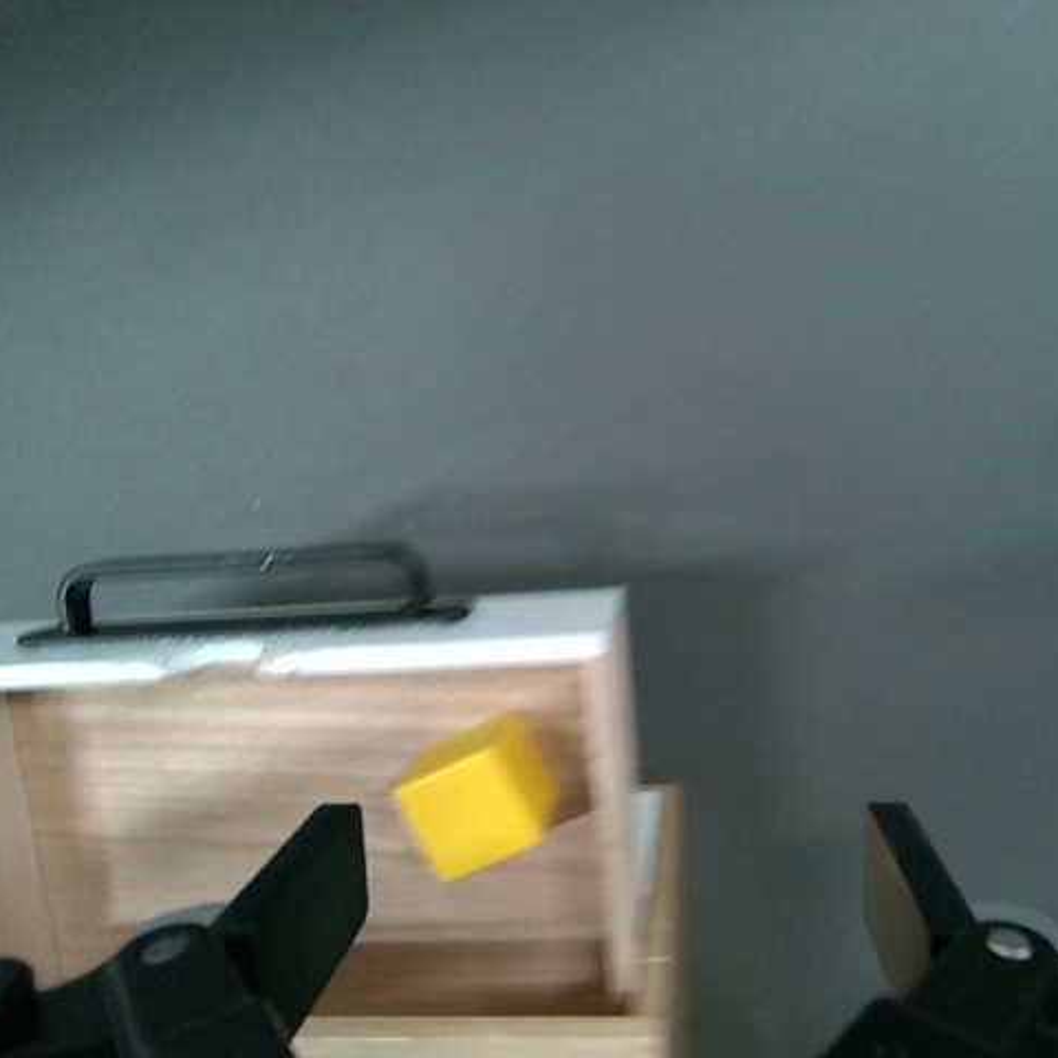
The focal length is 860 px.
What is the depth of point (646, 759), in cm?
53.6
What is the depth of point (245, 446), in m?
0.503
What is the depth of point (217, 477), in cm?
50.8
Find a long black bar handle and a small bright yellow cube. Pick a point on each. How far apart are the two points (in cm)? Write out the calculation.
Long black bar handle: pixel (82, 622), depth ≈ 42.1 cm
Small bright yellow cube: pixel (479, 794), depth ≈ 39.3 cm
Gap in the image plane ≈ 21.7 cm
Depth gap = 42.1 - 39.3 = 2.8 cm
Distance = sqrt(gap in the image plane^2 + depth gap^2) = sqrt(21.7^2 + 2.8^2) = 21.9 cm
